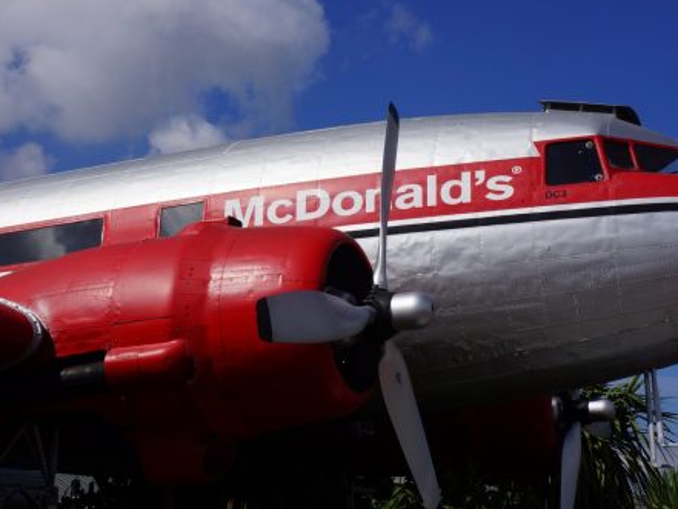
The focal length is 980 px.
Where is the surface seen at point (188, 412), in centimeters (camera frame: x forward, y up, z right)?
(793, -128, -121)

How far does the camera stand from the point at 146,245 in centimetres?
857

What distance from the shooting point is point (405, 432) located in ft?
30.3

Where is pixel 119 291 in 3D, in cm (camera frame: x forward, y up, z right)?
(815, -30, -181)

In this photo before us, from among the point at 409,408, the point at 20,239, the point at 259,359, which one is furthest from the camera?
the point at 20,239

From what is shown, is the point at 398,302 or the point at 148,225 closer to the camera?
the point at 398,302

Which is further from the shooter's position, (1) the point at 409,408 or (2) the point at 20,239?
(2) the point at 20,239

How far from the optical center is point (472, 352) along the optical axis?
9.96 meters

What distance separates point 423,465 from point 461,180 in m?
2.90

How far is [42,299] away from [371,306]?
2.83 meters

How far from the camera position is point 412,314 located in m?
8.18

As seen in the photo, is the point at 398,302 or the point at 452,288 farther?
the point at 452,288

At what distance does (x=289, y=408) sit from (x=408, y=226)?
9.29 feet

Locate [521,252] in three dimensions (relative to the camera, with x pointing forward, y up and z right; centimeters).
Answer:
(965, 2, 181)

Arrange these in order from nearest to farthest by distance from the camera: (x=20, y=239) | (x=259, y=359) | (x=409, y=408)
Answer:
(x=259, y=359)
(x=409, y=408)
(x=20, y=239)

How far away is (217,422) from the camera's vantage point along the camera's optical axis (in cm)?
795

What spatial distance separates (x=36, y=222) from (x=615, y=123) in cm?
666

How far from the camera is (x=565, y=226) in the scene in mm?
9639

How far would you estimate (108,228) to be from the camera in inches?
435

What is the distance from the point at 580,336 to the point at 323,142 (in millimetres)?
3533

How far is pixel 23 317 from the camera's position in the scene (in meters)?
8.21

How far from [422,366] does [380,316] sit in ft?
6.72

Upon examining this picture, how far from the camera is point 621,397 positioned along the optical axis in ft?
69.4
